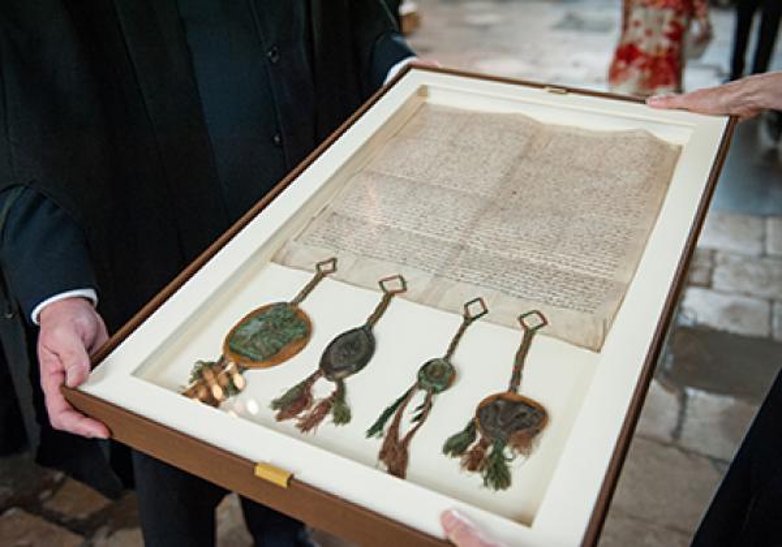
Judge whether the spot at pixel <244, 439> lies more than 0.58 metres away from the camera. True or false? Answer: true
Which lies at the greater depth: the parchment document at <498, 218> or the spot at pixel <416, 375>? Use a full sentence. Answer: Seen from the camera, of the parchment document at <498, 218> and the spot at pixel <416, 375> the further one is the parchment document at <498, 218>.
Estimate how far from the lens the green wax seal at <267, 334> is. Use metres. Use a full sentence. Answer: Seen from the camera, the green wax seal at <267, 334> lies at a depth of 1.25 metres.
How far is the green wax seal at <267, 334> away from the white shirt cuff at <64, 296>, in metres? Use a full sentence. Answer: The Euclidean distance from the green wax seal at <267, 334> to the white shirt cuff at <64, 296> measures 0.27 metres.
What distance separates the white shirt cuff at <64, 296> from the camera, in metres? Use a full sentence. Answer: The distance between the camera and the white shirt cuff at <64, 296> comes out to 1.35 metres.
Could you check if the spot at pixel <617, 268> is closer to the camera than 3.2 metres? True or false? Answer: true
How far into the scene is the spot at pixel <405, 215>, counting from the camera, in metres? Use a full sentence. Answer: The camera sees the spot at pixel <405, 215> at a depth of 1.40 metres.
